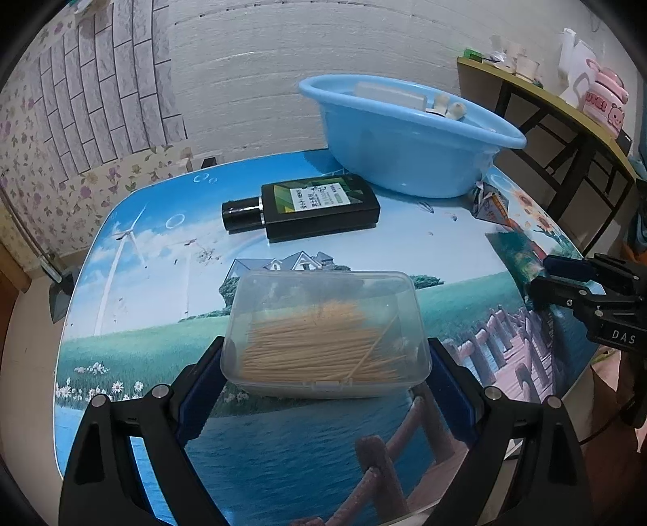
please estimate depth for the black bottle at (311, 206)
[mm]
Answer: About 176 mm
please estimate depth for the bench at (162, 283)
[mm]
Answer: About 158 mm
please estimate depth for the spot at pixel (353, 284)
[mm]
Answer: About 117 mm
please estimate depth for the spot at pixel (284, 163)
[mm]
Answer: About 271 mm
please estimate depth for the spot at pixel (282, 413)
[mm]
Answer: About 110 mm
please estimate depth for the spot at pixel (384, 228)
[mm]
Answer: About 199 mm
